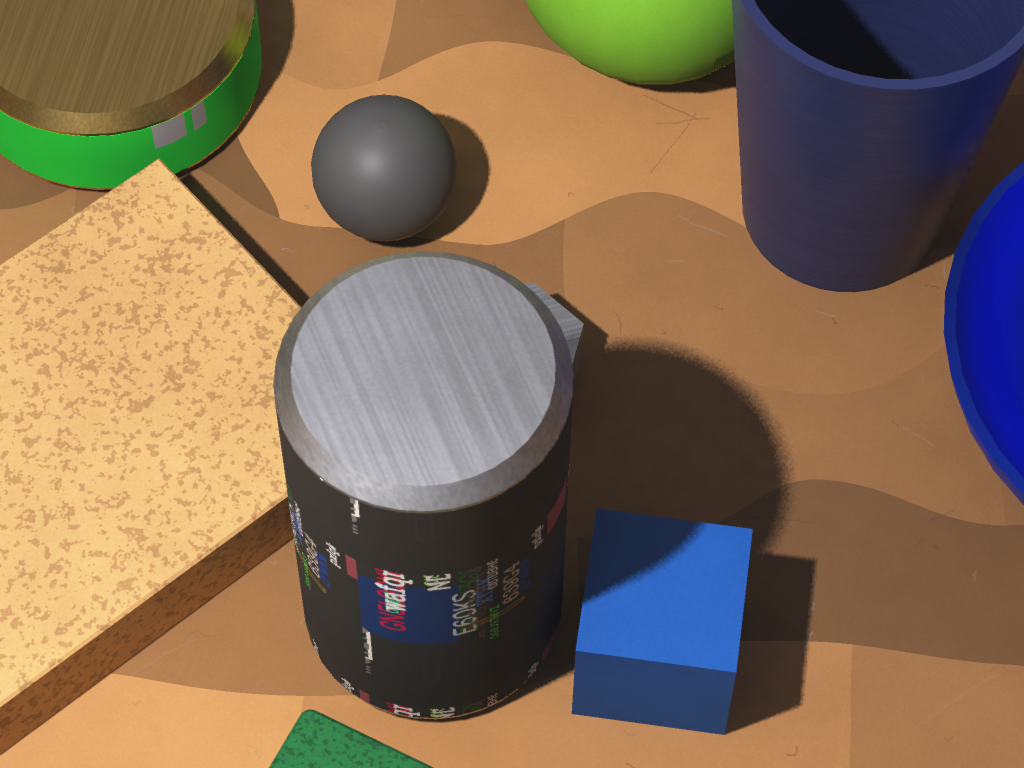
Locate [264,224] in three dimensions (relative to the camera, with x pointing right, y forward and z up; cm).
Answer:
(-6.9, 76.8, 4.4)

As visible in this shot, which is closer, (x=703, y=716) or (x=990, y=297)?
(x=703, y=716)

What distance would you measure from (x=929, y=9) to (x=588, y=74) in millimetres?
108

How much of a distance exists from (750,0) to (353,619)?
177 millimetres

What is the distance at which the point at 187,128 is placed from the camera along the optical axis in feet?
2.48

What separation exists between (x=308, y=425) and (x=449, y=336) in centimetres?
3.8

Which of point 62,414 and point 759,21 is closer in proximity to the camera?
point 759,21

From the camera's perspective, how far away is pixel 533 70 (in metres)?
0.79

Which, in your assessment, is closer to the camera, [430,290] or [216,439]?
[430,290]

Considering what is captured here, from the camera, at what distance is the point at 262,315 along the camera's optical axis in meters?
0.72

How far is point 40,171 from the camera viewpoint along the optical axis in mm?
766

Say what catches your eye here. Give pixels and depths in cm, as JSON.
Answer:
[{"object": "block", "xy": [661, 621], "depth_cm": 66.6}, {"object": "ball", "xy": [384, 168], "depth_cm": 73.3}]

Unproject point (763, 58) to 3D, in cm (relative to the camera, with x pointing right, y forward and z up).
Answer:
(6.1, 67.4, 7.9)

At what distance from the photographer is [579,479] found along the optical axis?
0.73 meters

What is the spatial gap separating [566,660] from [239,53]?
192mm

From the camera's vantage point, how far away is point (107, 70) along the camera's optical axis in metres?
0.75

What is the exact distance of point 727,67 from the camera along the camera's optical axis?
79.5 cm

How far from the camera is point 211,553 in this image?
69.1 centimetres
